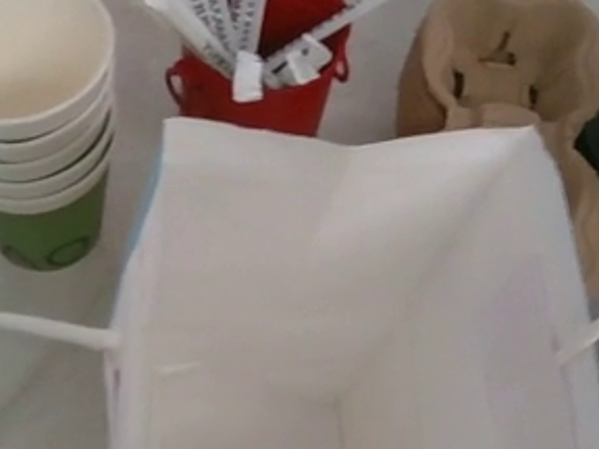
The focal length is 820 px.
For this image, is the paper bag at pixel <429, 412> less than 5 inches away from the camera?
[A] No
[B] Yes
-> A
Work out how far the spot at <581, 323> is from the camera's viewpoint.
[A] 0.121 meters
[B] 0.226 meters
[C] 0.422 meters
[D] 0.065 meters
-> B
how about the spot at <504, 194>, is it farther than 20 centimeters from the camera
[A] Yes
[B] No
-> A
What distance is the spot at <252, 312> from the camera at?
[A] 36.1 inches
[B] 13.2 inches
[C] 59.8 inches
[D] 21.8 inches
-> B
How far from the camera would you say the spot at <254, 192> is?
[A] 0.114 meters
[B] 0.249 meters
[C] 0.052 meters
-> B
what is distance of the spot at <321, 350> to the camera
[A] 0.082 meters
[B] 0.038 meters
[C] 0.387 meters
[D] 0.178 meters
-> C
